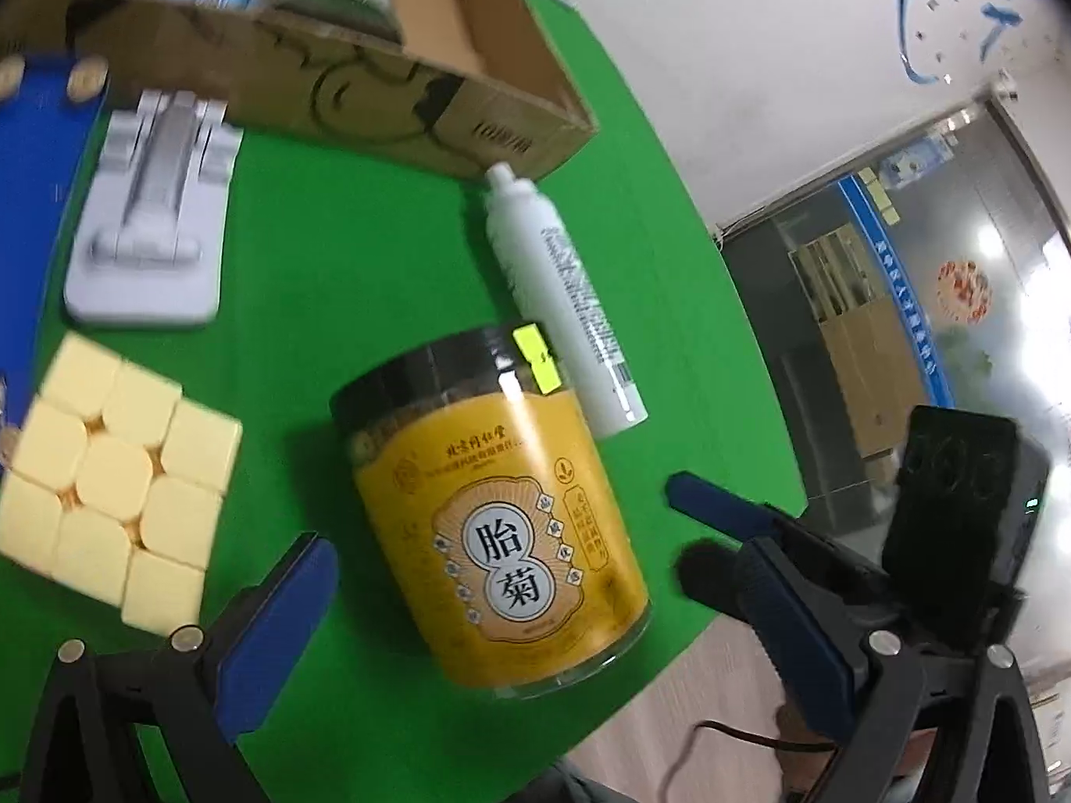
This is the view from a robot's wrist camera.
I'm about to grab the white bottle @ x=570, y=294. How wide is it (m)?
Approx. 0.043 meters

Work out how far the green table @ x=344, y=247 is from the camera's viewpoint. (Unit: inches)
Approx. 8.5 inches

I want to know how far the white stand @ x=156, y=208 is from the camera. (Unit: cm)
Approx. 12.8 centimeters

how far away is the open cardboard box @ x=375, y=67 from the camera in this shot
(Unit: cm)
Approx. 17.8 centimeters

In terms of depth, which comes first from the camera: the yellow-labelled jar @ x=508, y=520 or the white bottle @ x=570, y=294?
The yellow-labelled jar

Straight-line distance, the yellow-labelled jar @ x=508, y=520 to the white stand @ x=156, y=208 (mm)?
Approx. 169 millimeters

